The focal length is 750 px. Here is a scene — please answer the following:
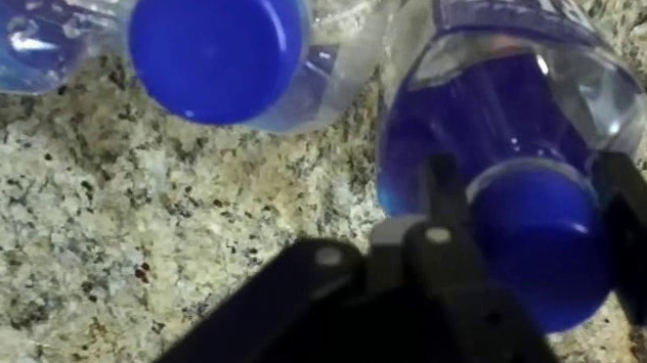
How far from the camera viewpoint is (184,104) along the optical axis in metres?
0.138

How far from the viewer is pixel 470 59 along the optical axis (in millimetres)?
176

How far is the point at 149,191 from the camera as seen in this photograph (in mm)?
348

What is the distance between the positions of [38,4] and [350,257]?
0.339 ft

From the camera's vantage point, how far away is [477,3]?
19.3 cm

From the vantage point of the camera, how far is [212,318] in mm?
107

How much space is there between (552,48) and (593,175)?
0.112 ft

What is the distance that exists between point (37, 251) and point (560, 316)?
0.919 ft

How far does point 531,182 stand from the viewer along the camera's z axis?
5.78 inches

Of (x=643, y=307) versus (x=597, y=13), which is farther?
(x=597, y=13)

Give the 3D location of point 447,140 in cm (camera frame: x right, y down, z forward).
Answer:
(2.9, -0.9, 17.0)

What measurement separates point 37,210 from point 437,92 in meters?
0.241

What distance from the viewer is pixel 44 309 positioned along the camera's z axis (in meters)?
0.377

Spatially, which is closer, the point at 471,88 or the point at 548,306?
the point at 548,306

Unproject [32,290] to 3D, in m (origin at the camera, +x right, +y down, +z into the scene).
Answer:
(-0.136, 0.051, 0.373)

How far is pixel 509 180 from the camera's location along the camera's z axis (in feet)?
0.487

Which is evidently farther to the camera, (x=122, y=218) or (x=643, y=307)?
(x=122, y=218)
